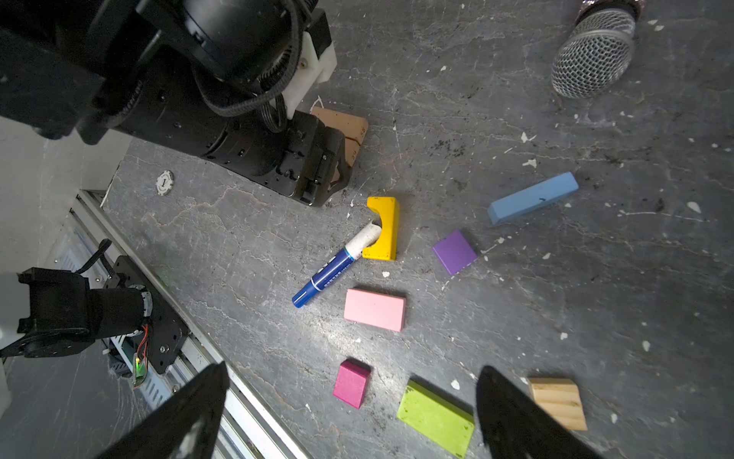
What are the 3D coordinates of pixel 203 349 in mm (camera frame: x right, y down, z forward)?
(-200, 151, 346)

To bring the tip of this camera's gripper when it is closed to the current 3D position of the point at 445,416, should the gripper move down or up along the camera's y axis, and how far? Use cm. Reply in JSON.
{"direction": "down", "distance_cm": 10.0}

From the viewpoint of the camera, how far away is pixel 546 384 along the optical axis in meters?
0.200

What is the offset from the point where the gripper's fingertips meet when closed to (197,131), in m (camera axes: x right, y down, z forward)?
(-0.092, -0.106, 0.060)

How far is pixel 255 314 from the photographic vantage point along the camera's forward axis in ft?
1.061

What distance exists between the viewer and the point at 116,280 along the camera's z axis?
1.340ft

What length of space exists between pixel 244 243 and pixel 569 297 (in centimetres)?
35.5

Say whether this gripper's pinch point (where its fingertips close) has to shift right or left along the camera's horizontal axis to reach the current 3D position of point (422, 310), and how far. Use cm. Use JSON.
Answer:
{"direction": "right", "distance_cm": 7.1}

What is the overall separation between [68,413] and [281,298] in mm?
458

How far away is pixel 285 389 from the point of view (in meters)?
0.294

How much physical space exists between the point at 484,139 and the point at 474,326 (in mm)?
170

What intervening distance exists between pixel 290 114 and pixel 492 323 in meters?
0.244

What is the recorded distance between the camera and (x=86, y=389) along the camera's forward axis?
419mm

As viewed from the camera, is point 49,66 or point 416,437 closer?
point 49,66

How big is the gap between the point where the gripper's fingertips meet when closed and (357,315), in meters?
0.169

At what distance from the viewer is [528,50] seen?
0.251 metres

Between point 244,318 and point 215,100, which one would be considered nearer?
point 215,100

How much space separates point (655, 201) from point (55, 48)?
1.226 ft

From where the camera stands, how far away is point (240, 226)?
0.354m

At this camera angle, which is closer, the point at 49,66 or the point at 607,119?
the point at 49,66

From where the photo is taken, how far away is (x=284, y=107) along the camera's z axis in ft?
0.660

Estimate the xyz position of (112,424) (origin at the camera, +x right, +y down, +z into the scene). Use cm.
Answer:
(-36.0, 27.5, 38.5)

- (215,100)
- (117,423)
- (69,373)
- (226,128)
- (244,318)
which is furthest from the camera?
(69,373)

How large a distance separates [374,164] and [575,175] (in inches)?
7.36

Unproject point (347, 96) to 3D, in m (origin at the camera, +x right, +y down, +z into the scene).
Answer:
(-0.006, -0.157, 0.321)

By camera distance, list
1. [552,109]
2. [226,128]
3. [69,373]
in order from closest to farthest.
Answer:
1. [226,128]
2. [552,109]
3. [69,373]

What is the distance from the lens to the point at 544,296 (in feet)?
0.719
